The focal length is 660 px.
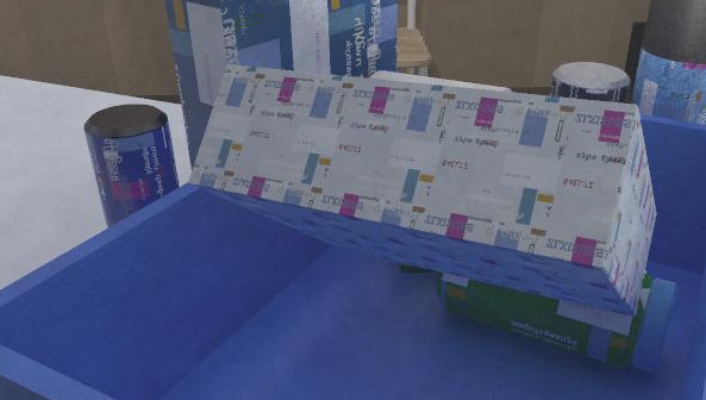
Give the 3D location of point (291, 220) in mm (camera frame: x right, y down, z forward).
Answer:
(-34, 12, 377)

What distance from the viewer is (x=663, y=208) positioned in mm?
495

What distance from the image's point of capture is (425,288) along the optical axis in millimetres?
497

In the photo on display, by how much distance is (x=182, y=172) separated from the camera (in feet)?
2.254

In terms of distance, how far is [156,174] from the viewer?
1.508 feet

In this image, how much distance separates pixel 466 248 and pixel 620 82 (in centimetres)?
33.6

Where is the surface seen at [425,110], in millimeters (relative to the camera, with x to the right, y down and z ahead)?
(31, -39, 285)

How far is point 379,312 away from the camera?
0.474 meters

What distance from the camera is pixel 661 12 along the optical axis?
0.498m

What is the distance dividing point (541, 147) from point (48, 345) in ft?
0.810

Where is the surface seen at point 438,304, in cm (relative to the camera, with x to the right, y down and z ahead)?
(6.2, 7.6, 48.0)

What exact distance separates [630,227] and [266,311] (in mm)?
276

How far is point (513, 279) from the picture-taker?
354 millimetres

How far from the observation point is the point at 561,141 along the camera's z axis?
0.254 m

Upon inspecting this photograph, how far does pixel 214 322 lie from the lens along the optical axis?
17.22 inches

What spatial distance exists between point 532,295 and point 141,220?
0.770ft
